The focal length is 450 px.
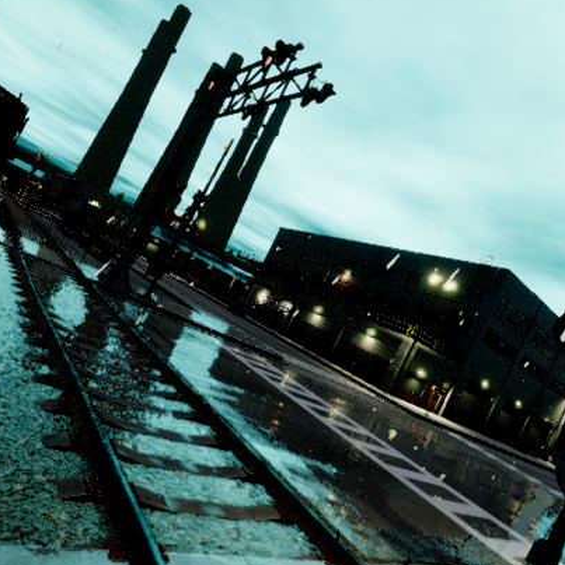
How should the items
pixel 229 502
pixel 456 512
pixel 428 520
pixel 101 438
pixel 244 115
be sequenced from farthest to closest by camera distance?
pixel 244 115 > pixel 456 512 > pixel 428 520 > pixel 229 502 > pixel 101 438

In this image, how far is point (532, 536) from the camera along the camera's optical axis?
415 inches

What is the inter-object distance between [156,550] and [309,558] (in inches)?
71.0

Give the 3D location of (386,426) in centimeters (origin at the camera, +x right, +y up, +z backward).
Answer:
(424, -591, -1773)

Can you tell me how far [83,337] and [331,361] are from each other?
34.7m

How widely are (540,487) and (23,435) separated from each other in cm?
2692

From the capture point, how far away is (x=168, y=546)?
341cm

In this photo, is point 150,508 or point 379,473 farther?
point 379,473

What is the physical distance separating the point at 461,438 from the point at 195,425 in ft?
96.6

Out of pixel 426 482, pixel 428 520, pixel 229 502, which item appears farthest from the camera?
pixel 426 482

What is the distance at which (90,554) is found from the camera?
282cm

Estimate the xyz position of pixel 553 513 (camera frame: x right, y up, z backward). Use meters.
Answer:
(10.08, -8.64, -15.84)

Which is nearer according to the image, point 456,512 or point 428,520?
point 428,520

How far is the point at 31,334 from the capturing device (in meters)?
7.23

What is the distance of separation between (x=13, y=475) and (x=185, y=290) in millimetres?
47238

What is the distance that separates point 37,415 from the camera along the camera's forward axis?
453cm

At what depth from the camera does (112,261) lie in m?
43.0

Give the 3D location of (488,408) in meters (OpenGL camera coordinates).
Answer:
(20.96, -12.91, -43.99)

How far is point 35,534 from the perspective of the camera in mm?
2918

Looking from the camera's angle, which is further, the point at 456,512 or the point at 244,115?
the point at 244,115

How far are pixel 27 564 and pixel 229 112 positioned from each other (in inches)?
671

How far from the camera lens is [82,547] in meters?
2.92

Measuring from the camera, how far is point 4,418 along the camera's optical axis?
425 cm
